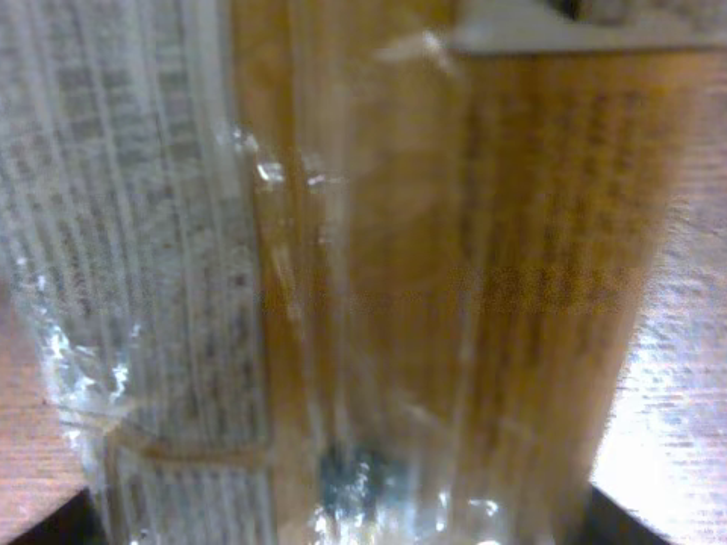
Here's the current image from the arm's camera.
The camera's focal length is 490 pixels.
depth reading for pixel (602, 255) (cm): 7.7
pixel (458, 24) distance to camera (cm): 6.2
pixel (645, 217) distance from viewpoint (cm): 7.4
